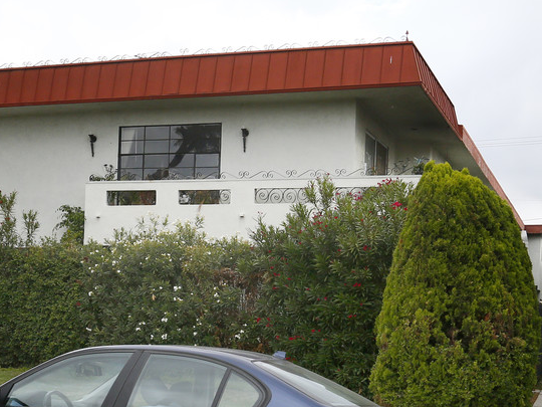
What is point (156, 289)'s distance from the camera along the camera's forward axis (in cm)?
1406

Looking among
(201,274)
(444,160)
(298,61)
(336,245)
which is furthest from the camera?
(444,160)

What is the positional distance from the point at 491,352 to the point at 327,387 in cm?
417

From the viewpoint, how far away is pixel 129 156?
20.4m

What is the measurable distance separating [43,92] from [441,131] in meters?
9.31

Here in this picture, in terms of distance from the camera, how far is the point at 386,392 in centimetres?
992

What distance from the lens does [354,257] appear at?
11.5 meters

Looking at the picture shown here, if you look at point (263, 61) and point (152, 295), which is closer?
point (152, 295)

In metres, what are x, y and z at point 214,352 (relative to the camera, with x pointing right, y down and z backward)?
(-0.39, 1.01, -6.06)

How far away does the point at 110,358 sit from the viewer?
614 cm

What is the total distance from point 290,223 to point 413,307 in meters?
2.78

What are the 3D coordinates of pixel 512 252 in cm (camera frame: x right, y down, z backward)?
(281, 58, -1048)

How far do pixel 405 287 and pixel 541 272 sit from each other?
35.0 metres

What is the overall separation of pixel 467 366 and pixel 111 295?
6827 mm

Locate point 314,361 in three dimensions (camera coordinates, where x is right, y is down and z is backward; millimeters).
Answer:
(575, 2079, -11757)

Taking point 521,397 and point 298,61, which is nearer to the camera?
point 521,397

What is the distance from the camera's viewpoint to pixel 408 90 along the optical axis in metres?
18.0

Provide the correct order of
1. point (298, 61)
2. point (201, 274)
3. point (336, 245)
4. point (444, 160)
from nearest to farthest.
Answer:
point (336, 245), point (201, 274), point (298, 61), point (444, 160)

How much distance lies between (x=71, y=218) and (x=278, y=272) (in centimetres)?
860

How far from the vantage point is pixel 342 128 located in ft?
61.0

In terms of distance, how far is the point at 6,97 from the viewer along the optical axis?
799 inches

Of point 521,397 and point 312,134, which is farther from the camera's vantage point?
point 312,134

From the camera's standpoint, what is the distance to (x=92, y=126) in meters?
20.6
